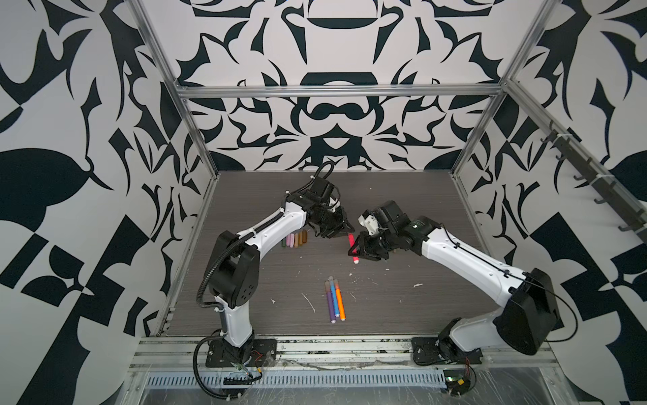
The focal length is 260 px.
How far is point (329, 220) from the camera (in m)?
0.76
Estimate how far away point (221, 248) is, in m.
0.49
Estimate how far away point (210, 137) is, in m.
1.13
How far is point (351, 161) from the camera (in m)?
1.23
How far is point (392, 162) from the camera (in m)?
1.24
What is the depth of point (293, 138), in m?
1.14
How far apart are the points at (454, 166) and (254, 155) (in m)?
0.97
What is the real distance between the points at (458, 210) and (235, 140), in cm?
103.5
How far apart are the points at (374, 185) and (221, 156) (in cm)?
74.7
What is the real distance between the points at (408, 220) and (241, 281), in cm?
41.6
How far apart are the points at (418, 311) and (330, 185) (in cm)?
50.9
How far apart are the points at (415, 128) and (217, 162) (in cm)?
93.4
